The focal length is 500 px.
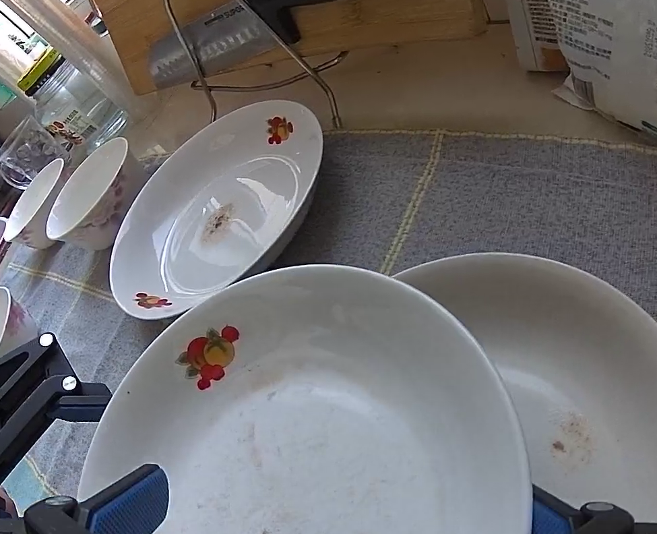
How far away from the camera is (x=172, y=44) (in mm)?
384

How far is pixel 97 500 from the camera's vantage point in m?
0.097

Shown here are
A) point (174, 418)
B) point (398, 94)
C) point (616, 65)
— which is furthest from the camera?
point (398, 94)

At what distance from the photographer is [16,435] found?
0.602ft

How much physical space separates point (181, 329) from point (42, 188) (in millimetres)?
465

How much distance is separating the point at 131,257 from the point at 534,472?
30.8 centimetres

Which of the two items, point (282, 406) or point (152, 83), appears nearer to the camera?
point (282, 406)

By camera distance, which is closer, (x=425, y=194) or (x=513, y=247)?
(x=513, y=247)

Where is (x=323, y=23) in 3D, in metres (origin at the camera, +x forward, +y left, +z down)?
(0.304, 0.004, -0.162)

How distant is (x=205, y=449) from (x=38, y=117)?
1.971 ft

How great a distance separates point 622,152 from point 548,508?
20.3cm

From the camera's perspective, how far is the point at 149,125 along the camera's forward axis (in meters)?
0.558

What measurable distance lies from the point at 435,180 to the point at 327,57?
0.409ft

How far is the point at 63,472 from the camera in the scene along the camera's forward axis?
30.4 cm

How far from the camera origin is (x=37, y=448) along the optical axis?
1.100ft

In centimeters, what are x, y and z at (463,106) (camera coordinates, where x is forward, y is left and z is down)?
(30.5, -8.5, -10.5)

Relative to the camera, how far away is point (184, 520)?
0.546ft

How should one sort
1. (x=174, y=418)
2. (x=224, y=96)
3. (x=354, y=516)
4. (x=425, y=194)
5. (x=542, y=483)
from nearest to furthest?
(x=354, y=516) < (x=542, y=483) < (x=174, y=418) < (x=425, y=194) < (x=224, y=96)

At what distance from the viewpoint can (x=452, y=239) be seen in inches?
9.87

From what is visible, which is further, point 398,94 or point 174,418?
point 398,94

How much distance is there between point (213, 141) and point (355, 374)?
0.927ft

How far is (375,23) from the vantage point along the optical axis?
28.4 cm

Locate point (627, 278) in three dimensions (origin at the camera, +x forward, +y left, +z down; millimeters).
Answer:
(193, -131, 0)
